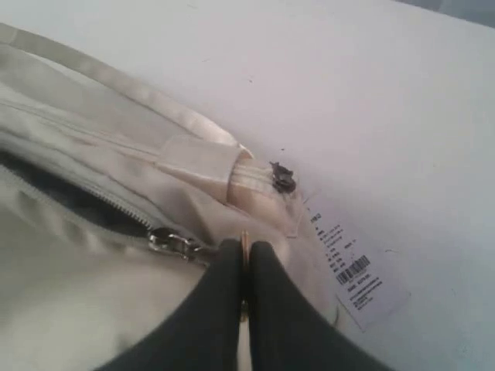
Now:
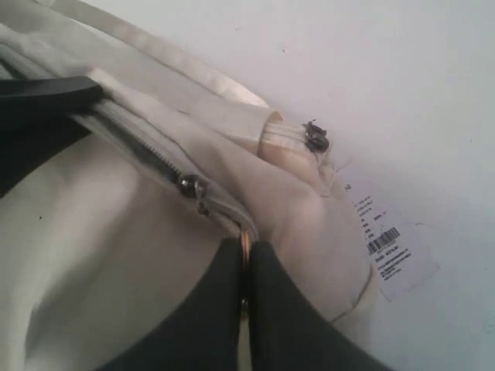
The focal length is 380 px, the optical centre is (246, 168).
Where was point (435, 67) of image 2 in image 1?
[397, 95]
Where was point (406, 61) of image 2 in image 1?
[370, 90]
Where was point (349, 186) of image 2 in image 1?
[319, 215]
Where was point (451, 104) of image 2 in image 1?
[414, 131]
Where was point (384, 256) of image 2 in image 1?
[355, 285]
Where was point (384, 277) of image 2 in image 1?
[357, 307]
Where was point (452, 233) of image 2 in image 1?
[422, 259]
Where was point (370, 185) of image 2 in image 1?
[340, 214]
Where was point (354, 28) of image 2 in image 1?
[319, 59]
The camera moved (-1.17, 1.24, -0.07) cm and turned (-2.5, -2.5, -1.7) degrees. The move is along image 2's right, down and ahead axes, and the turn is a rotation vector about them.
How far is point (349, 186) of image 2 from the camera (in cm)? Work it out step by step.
Match in image 1: (319, 215)
Lens distortion: small
With the camera's turn undone = (319, 215) rotated by (2.5, 2.5, 1.7) degrees = (335, 201)
Shift in y = 201 - 186 = 15 px
Pixels from centre = 201 - 168 = 33 px
Depth = (focal length * move down - pixels from centre * move ahead) / shift = (380 * 1.24 - 33 * (-0.07)) / 15 = (471.2 - (-2.31)) / 15 = 473.51 / 15 = 31.6 cm
